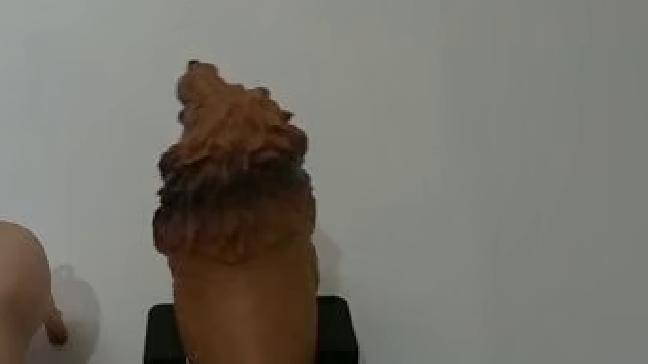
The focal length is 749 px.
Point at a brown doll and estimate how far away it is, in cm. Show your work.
Pixel: (239, 234)
Opposite edges: (170, 272), (316, 268)
Apparent span = √((316 − 170)² + (272 − 268)²) = 146 px
Real span ≈ 2.9 cm
Depth = focal length × real span ÷ apparent span = 749 × 2.9 ÷ 146 = 14.9 cm
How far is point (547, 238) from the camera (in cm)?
20.0
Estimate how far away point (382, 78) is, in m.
0.230
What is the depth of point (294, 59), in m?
0.236
